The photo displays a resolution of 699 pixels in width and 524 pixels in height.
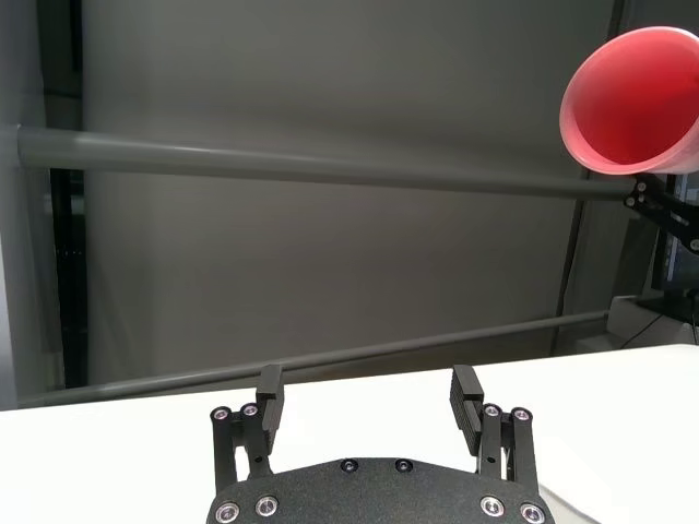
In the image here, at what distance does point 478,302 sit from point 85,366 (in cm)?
95.9

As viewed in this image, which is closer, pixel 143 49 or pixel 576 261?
pixel 143 49

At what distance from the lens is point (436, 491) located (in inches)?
4.05

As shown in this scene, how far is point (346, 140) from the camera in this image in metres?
0.913

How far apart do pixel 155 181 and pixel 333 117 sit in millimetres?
374

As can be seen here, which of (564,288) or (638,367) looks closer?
(638,367)

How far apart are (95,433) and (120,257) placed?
1.623 feet

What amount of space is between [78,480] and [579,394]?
1.636 feet

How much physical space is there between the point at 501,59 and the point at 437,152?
0.285m

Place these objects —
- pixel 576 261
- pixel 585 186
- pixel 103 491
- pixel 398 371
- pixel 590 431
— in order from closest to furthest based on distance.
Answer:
pixel 103 491 < pixel 590 431 < pixel 585 186 < pixel 398 371 < pixel 576 261

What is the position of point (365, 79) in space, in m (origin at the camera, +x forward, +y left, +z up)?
(0.899, -0.041, 0.384)

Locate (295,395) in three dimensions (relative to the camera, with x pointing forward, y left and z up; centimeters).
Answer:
(43.6, 5.2, -13.7)

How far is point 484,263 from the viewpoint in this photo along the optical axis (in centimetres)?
117.5

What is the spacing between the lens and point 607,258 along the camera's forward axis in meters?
1.406

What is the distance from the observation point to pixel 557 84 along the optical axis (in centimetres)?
113.8

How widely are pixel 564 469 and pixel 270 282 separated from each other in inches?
25.97

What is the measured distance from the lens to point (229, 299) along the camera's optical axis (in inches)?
34.46

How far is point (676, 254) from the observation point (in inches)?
34.19

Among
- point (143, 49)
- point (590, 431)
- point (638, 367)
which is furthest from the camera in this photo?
point (143, 49)

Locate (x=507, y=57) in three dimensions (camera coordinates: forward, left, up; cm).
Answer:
(104.5, -39.7, 50.3)

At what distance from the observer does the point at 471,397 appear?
151 millimetres

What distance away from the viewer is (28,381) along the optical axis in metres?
0.478
